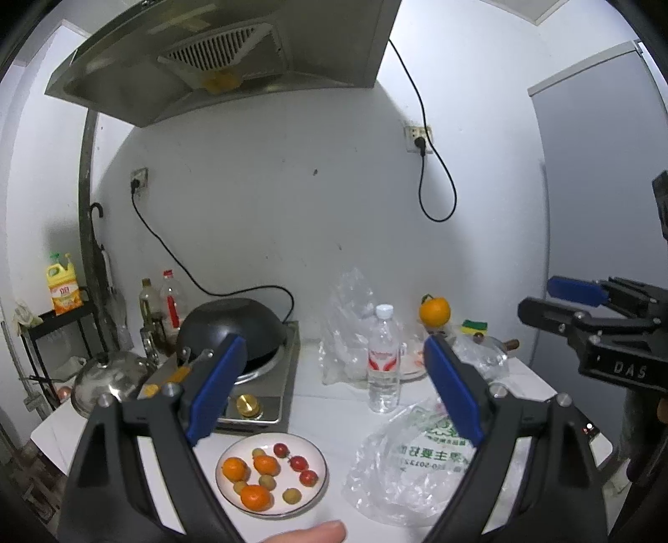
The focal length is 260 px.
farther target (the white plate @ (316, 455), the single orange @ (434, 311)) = single orange
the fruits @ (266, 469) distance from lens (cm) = 29.2
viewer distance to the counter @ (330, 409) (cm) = 48.7
